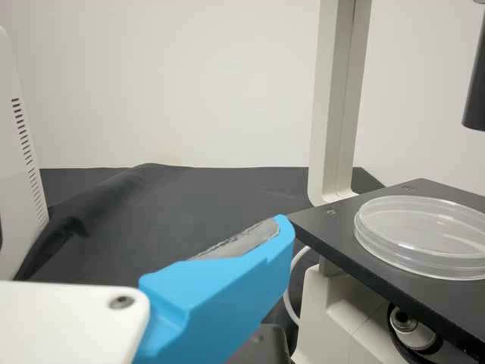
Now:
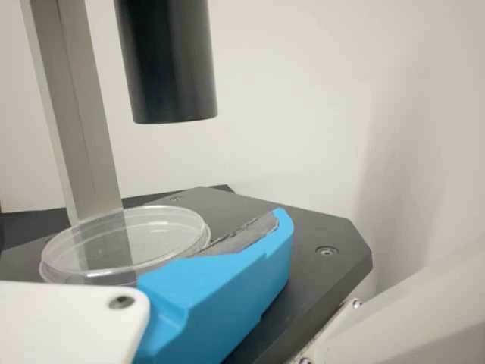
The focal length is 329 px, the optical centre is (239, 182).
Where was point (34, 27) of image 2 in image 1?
[336, 31]
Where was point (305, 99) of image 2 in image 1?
out of view
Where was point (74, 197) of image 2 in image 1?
[324, 173]
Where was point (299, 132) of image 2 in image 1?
out of view
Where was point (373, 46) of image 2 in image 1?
out of view
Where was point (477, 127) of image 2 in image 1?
out of view
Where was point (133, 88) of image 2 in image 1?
[480, 94]
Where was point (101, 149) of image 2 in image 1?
[348, 139]
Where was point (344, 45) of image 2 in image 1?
out of view
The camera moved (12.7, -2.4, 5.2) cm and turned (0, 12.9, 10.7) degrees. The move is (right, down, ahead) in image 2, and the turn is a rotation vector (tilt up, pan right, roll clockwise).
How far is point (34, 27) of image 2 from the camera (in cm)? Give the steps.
In image 1: (336, 31)
Lens distortion: small
Corrected for the turn = (336, 31) rotated by (0, -12.9, -10.7) degrees = (231, 27)
Shift in x = 231 - 34 = 197 px
Pixels from centre = 231 - 239 = -8 px
Depth = (focal length · move right - pixels from centre · move ahead) / shift = (329 · 12.7 - (-8) · 5.2) / 197 = (4178.3 - (-41.6)) / 197 = 4219.9 / 197 = 21.4 cm
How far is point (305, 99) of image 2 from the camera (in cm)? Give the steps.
In image 1: out of view, so can't triangulate
Depth ≈ 35.1 cm
